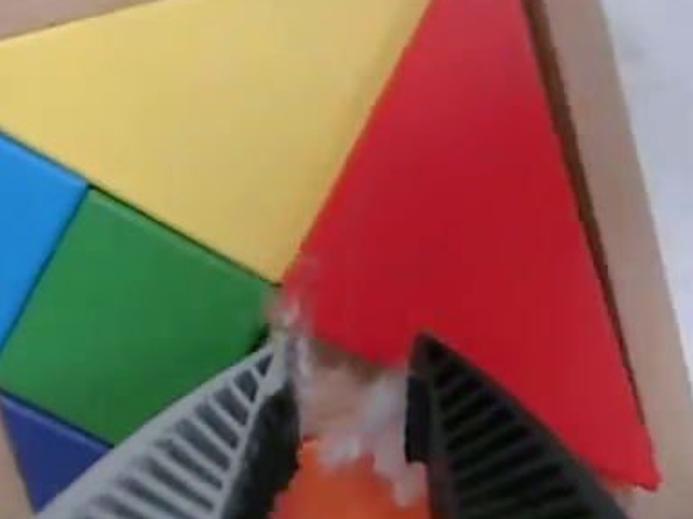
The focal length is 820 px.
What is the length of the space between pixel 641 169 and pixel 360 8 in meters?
0.055

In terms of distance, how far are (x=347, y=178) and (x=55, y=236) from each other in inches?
1.95

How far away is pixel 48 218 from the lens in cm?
13.6

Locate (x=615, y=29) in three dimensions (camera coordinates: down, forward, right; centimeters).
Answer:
(-3.9, 13.9, 4.6)

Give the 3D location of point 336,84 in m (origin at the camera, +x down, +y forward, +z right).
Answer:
(-0.029, 0.135, -0.002)

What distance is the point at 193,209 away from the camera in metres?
0.137

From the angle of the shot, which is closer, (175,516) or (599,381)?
(175,516)

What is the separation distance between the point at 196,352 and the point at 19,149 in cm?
4.5

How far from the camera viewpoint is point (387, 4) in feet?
0.434

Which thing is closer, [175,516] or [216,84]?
[175,516]

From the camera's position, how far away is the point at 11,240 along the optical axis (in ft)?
0.448

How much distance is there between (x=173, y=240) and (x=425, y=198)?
0.043 meters

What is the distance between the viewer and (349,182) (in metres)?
0.136

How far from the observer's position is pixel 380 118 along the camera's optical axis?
0.135 metres

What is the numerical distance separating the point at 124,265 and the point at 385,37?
0.189 ft

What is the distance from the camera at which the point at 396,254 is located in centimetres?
13.8

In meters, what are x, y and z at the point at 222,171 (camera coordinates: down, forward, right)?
(-0.015, 0.136, -0.021)

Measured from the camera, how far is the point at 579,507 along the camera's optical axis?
93mm

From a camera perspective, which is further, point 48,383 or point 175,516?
point 48,383

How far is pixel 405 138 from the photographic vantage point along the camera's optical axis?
0.136 metres
